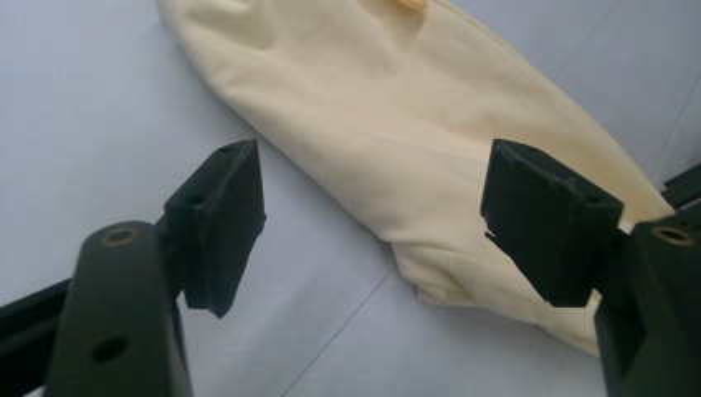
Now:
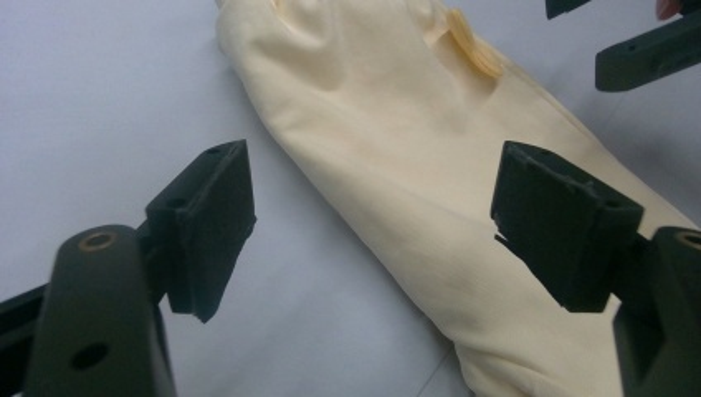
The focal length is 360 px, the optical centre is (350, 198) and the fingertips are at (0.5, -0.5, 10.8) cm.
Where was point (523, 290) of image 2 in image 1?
[438, 189]
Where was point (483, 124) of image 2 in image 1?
[414, 61]
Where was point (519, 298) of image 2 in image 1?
[435, 196]
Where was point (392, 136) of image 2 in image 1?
[326, 82]
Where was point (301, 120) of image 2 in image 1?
[240, 76]
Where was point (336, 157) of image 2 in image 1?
[276, 105]
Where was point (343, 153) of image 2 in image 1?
[282, 101]
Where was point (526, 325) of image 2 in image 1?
[441, 217]
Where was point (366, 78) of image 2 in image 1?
[296, 33]
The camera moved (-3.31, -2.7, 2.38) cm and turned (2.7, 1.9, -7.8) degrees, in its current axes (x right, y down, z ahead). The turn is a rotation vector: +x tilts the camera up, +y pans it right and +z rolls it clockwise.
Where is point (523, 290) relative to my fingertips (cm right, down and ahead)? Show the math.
Match in image 1: (438, 189)
Lens distortion: small
Without the rotation = (438, 189) rotated by (-2.7, -1.9, 7.8) degrees = (425, 217)
Disparity in x = 425 - 523 = -98 px
Pixels from centre = 425 - 350 = 75 px
Depth = (focal length * move right - pixels from centre * move ahead) / disparity = (360 * (-3.31) - 75 * 2.38) / (-98) = (-1191.6 - 178.5) / (-98) = -1370.1 / (-98) = 14.0 cm
Right of the camera = (x - centre x) * depth / focal length = (523 - 350) * 14.0 / 360 = 6.7 cm
Down from the camera = (y - centre y) * depth / focal length = (290 - 198) * 14.0 / 360 = 3.6 cm
Offset = (right, down, depth) - fingertips = (6.7, 3.6, 14.0) - (0.5, -0.5, 10.8) = (6.2, 4.1, 3.2) cm
Would closing now pinch that exact spot? no
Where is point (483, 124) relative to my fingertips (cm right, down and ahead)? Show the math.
Match in image 1: (414, 61)
Lens distortion: small
Without the rotation = (414, 61) rotated by (-2.7, -1.9, 7.8) degrees = (417, 90)
Disparity in x = 417 - 483 = -66 px
Pixels from centre = 417 - 350 = 67 px
Depth = (focal length * move right - pixels from centre * move ahead) / disparity = (360 * (-3.31) - 67 * 2.38) / (-66) = (-1191.6 - 159.46) / (-66) = -1351.06 / (-66) = 20.5 cm
Right of the camera = (x - centre x) * depth / focal length = (483 - 350) * 20.5 / 360 = 7.6 cm
Down from the camera = (y - centre y) * depth / focal length = (124 - 198) * 20.5 / 360 = -4.2 cm
Offset = (right, down, depth) - fingertips = (7.6, -4.2, 20.5) - (0.5, -0.5, 10.8) = (7.1, -3.7, 9.7) cm
Would closing now pinch that exact spot? no
